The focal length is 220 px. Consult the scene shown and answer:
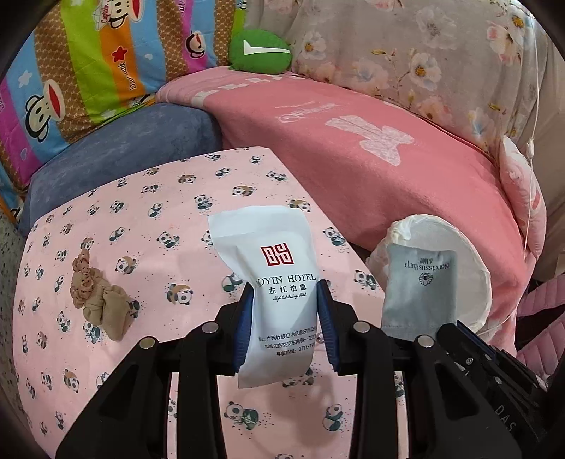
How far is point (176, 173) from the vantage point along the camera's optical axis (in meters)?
0.382

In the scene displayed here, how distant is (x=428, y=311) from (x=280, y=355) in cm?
12.0

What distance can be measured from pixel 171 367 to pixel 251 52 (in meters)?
1.287

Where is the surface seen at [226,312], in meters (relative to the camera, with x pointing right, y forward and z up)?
(-0.026, 0.086, -0.035)

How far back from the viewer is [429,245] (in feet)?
1.332

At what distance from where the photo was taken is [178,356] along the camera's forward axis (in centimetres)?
6.4

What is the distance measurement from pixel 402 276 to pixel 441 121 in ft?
3.245

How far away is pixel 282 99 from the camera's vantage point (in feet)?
2.011

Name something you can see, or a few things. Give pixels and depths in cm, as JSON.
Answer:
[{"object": "pink panda-print cloth", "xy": [141, 219], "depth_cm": 29.8}, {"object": "lined white bin", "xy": [469, 268], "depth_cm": 33.2}, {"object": "white hotel-branded sachet", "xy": [272, 282], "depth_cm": 10.7}, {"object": "grey-blue sachet", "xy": [416, 289], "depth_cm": 14.9}]

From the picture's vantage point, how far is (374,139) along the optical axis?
0.492 m

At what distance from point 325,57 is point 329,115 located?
627 mm

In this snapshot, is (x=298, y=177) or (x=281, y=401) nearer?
(x=281, y=401)

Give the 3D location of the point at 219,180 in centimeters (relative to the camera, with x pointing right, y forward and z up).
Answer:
(-12.5, 37.9, 9.4)

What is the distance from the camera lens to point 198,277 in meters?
0.254

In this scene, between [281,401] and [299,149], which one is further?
[299,149]

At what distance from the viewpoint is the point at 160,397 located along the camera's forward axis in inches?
1.81

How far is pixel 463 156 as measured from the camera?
0.566m

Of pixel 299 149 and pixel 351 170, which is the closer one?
pixel 351 170
